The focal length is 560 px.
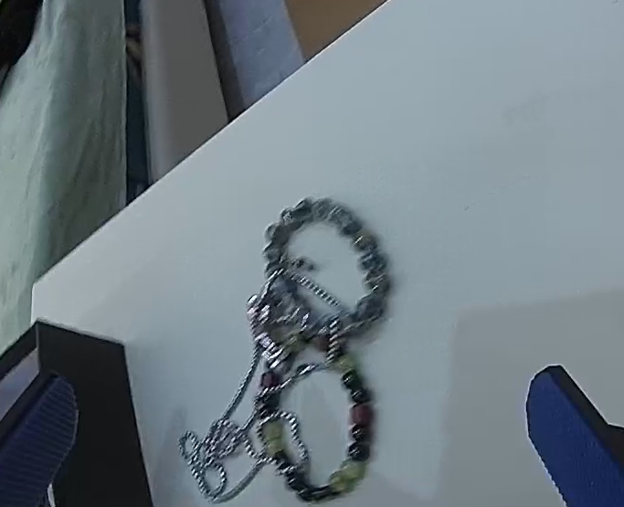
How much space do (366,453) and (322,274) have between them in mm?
81

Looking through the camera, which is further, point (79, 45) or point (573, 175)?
point (79, 45)

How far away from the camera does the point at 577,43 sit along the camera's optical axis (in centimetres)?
19.7

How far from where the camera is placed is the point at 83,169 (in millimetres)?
568

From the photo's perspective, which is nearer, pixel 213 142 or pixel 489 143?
pixel 489 143

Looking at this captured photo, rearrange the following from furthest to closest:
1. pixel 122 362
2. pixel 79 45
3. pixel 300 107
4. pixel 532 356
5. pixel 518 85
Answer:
1. pixel 79 45
2. pixel 122 362
3. pixel 300 107
4. pixel 518 85
5. pixel 532 356

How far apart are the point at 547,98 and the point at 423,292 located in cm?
9.1

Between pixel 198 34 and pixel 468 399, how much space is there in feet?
3.191

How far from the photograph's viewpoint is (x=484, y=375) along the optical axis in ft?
0.625

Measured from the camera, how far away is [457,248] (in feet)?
0.694

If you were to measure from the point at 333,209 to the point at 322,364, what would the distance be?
0.226 feet

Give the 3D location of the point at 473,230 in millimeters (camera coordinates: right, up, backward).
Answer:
(62, 8, -209)

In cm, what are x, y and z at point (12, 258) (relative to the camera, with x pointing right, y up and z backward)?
(-29.0, -0.9, -49.0)

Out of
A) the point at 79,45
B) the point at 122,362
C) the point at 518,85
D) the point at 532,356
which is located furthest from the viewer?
the point at 79,45

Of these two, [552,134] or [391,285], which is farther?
[391,285]

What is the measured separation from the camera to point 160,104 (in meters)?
0.761

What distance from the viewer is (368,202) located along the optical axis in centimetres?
24.4

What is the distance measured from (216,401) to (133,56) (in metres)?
0.707

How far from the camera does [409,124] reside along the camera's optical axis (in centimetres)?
24.1

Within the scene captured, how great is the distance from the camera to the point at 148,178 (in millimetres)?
688

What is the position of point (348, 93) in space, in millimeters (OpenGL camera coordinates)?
(18, 79, -270)

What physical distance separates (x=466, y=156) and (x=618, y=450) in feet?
0.518

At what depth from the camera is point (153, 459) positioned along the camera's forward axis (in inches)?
11.15
